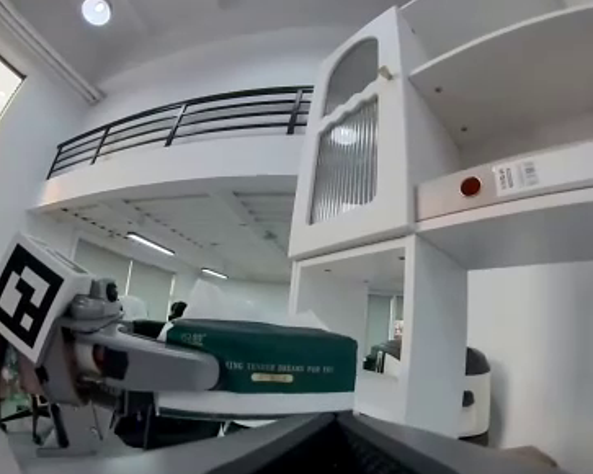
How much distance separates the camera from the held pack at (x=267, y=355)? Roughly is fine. approximately 16 cm
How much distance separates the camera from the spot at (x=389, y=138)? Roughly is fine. approximately 39 cm
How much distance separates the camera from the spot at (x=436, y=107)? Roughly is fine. approximately 45 cm
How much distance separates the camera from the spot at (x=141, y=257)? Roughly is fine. approximately 575 cm
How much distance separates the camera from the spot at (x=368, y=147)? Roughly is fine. approximately 43 cm
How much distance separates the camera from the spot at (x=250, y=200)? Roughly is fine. approximately 322 cm
